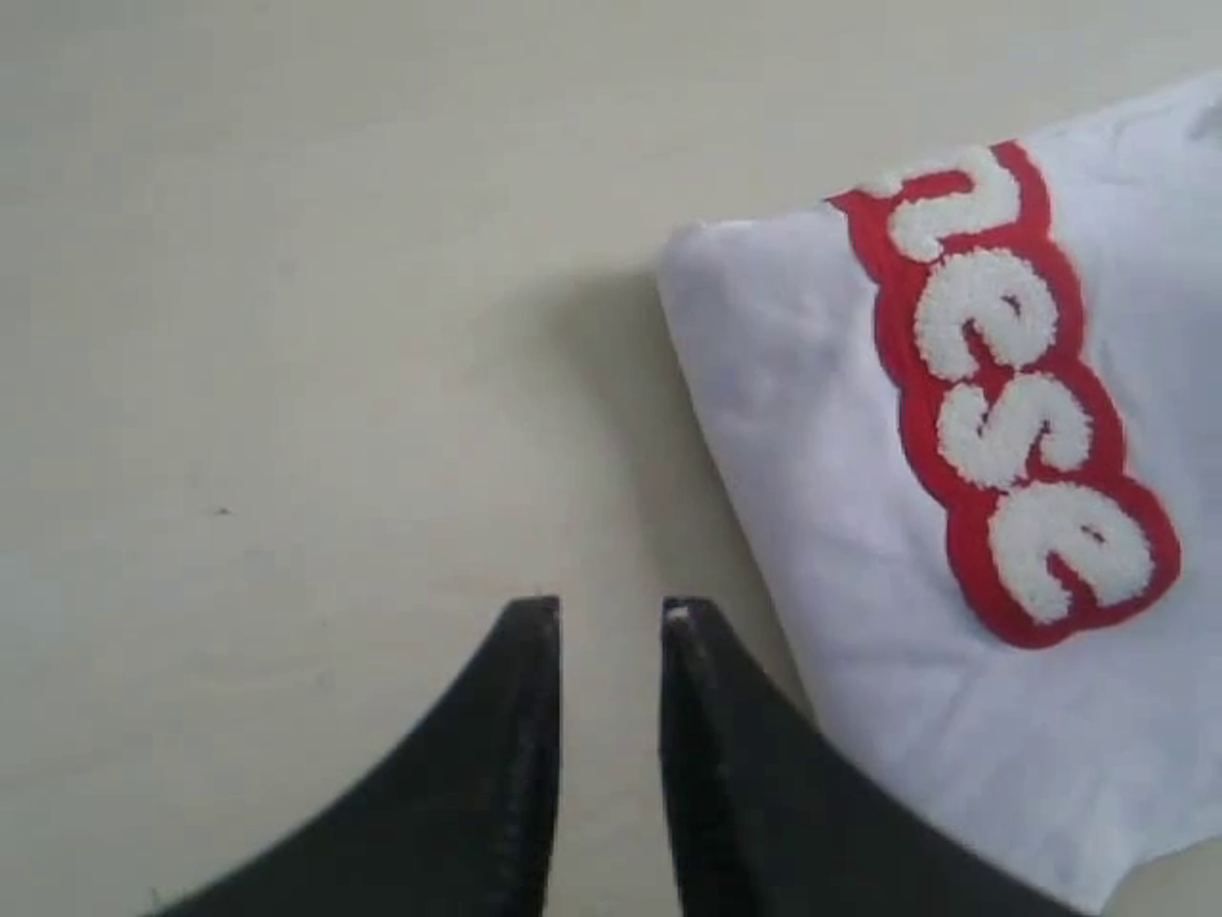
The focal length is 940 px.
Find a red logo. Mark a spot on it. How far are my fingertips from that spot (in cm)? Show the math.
Where the fingertips would meet: pixel (620, 666), depth ~ 12.0 cm
Red logo: pixel (1062, 549), depth ~ 27.3 cm
Forward = object depth - fingertip depth = 27.3 - 12.0 = 15.3 cm
Right of the fingertips ~ 13.0 cm
Down from the fingertips ~ 0.7 cm
Straight-line distance = sqrt(forward**2 + right**2 + down**2) = sqrt(15.3**2 + 13.0**2 + 0.7**2) = 20.1 cm
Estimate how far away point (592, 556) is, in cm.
29.7
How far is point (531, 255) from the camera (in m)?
0.324
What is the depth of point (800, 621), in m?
0.275
